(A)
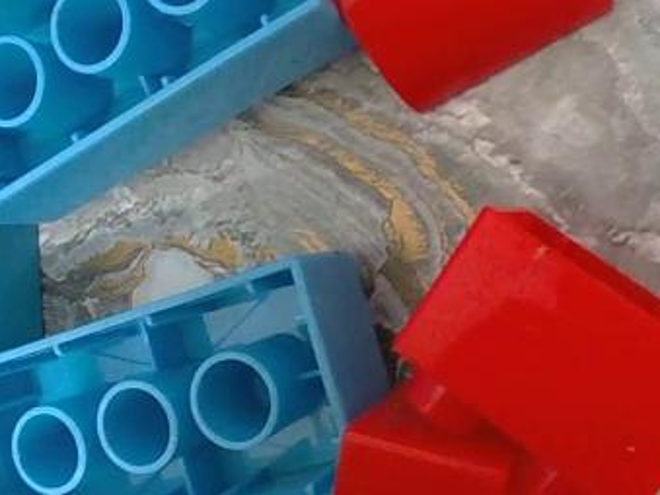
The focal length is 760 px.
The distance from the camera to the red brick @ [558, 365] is 0.08 metres.
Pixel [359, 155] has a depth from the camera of 0.12 metres.
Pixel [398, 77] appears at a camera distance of 0.10 metres.
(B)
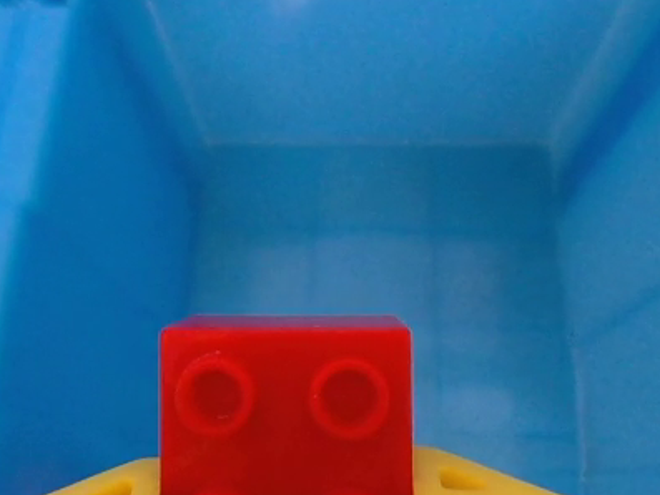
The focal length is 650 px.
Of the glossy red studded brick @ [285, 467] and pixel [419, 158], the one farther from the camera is pixel [419, 158].
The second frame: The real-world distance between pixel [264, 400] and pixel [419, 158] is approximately 0.17 metres.
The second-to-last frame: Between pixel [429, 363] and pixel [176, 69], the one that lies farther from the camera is pixel [176, 69].
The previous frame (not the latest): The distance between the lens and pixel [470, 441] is 0.08 metres.
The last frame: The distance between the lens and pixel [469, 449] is 0.20 metres.
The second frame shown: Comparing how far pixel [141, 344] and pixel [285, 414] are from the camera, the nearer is pixel [285, 414].
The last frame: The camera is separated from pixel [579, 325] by 0.21 metres.
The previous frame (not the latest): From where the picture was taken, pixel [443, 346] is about 0.08 metres away.
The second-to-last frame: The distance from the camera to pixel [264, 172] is 0.12 metres.
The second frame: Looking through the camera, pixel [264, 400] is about 0.07 metres away.
